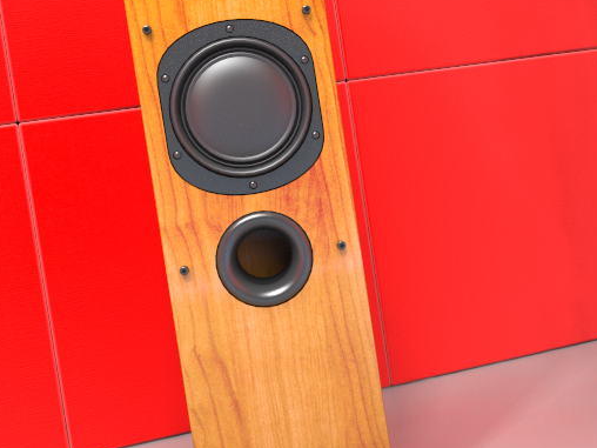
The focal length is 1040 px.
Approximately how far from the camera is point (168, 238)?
3.61 ft

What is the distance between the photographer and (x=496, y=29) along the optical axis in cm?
171

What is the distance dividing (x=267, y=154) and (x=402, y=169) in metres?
0.62

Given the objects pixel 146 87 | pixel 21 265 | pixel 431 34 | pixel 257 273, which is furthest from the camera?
pixel 431 34

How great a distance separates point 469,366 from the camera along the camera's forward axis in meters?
1.73

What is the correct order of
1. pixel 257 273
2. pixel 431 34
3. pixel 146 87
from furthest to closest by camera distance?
pixel 431 34 → pixel 257 273 → pixel 146 87

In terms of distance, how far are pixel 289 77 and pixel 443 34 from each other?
2.18 ft

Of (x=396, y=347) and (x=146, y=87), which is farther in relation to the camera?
(x=396, y=347)

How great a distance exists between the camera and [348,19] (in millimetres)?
1655

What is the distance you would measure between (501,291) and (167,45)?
86 centimetres

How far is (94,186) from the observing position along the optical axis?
1582 mm

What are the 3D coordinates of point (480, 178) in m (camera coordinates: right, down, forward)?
(0.30, -0.08, 1.72)

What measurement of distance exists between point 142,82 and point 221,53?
0.28 feet

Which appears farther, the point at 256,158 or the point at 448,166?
the point at 448,166

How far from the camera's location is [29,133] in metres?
1.56

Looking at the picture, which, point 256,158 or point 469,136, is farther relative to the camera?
point 469,136

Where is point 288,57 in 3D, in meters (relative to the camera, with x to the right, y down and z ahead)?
(-0.01, -0.17, 1.09)

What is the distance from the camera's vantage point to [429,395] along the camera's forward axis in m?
1.61

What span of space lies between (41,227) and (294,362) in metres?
0.60

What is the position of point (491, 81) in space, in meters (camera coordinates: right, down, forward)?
(0.32, -0.24, 1.71)

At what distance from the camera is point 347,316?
3.65ft

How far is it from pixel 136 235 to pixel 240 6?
596 millimetres

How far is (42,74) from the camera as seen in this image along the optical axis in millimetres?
1560
